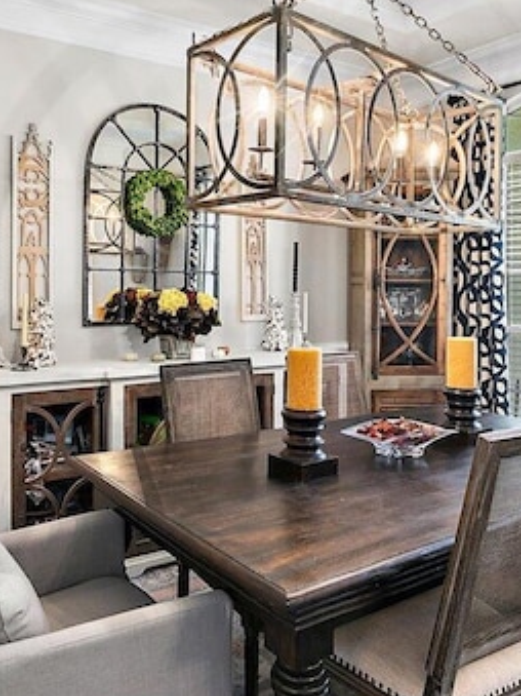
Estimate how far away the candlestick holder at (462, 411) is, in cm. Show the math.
Edges: (462, 388), (462, 434)
Real size: about 18.2 cm
Size in pixels = 434 - 388 = 46 px
Focal length: about 660 px
Depth = focal length * real size / size in pixels = 660 * 18.2 / 46 = 261.1 cm
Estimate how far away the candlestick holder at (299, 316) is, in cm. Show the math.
Edges: (299, 292), (299, 348)
Real size: about 34.3 cm
Size in pixels = 348 - 292 = 56 px
Depth = focal length * real size / size in pixels = 660 * 34.3 / 56 = 404.2 cm
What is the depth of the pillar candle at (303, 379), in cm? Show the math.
Edges: (304, 346), (303, 411)
Real size: about 21.2 cm
Size in pixels = sqrt((304 - 303)^2 + (411 - 346)^2) = 65 px
Depth = focal length * real size / size in pixels = 660 * 21.2 / 65 = 215.3 cm
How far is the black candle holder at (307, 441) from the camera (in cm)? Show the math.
Edges: (302, 410), (302, 482)
Real size: about 23.2 cm
Size in pixels = 482 - 410 = 72 px
Depth = focal length * real size / size in pixels = 660 * 23.2 / 72 = 212.7 cm
